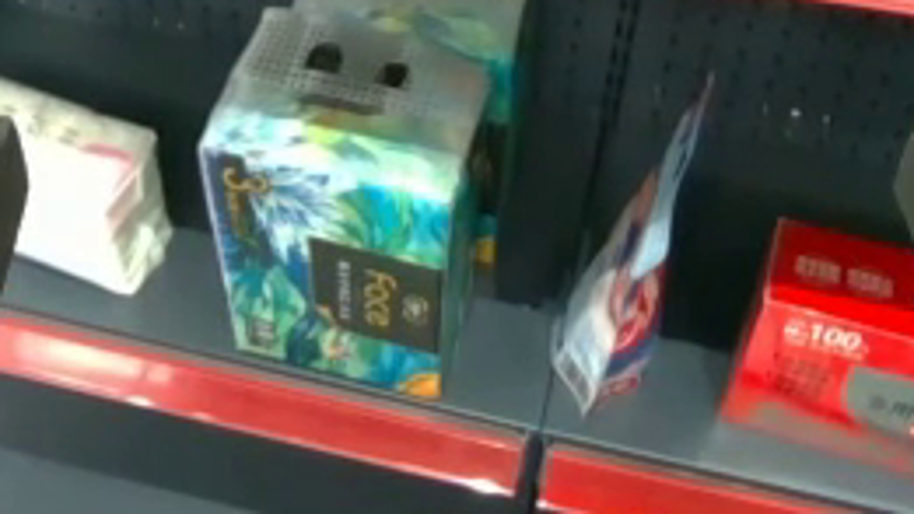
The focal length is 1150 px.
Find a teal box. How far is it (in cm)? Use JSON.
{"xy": [334, 148], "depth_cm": 56.2}
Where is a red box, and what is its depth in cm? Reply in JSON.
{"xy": [849, 358], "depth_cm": 60.6}
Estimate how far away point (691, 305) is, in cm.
74.0
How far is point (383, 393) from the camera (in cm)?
67.6
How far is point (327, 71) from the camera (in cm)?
59.4
